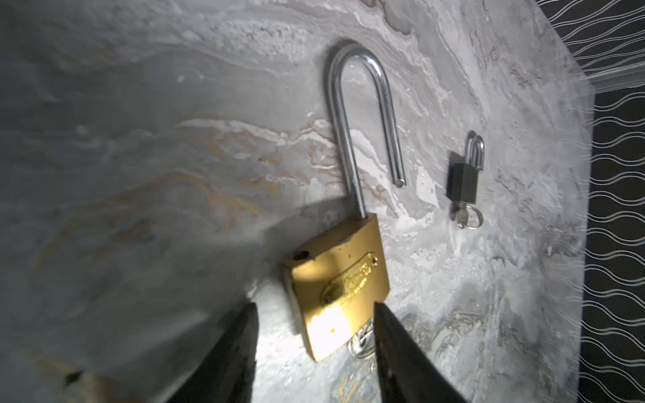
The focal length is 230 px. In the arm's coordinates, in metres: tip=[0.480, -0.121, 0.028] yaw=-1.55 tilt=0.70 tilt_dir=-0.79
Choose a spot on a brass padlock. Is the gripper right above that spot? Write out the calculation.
Brass padlock: at (334, 272)
Going straight down, the gripper lands at: (311, 315)
Offset right in the image ≈ 0.012 m
Offset up in the image ≈ 0.016 m
Image right, in the arm's axes = (cos(yaw), sin(yaw)) = (cos(-1.55), sin(-1.55)) = (0.021, -1.000)
Image up, in the arm's axes = (-sin(yaw), cos(yaw)) = (1.000, 0.021)
Move = offset right × image right + offset up × image up = 0.012 × (0.021, -1.000) + 0.016 × (1.000, 0.021) = (0.016, -0.012) m
Goal = tip + move = (0.480, -0.121) + (0.016, -0.012) = (0.496, -0.133) m
Distance to move = √(0.016² + (-0.012)²) = 0.02000 m
Lined up (within 0.02 m)? 0.02000 ≥ 0.02, so no
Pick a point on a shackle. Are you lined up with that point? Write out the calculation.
Shackle: at (352, 51)
Going straight down, the gripper lands at: (311, 315)
Offset right in the image ≈ 0.034 m
Offset up in the image ≈ 0.120 m
Image right, in the arm's axes = (cos(yaw), sin(yaw)) = (cos(-1.55), sin(-1.55)) = (0.021, -1.000)
Image up, in the arm's axes = (-sin(yaw), cos(yaw)) = (1.000, 0.021)
Move = offset right × image right + offset up × image up = 0.034 × (0.021, -1.000) + 0.120 × (1.000, 0.021) = (0.121, -0.031) m
Goal = tip + move = (0.480, -0.121) + (0.121, -0.031) = (0.601, -0.152) m
Distance to move = √(0.121² + (-0.031)²) = 0.125 m
Lined up (within 0.02 m)? 0.125 ≥ 0.02, so no
